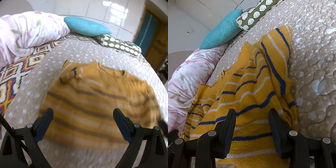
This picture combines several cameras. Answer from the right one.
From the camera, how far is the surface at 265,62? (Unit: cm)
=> 17.2 cm
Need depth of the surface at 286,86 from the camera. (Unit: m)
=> 0.124 m
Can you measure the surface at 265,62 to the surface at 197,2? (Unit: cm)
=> 246.9 cm
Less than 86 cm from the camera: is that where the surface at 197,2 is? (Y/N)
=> N
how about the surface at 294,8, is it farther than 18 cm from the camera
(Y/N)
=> Y
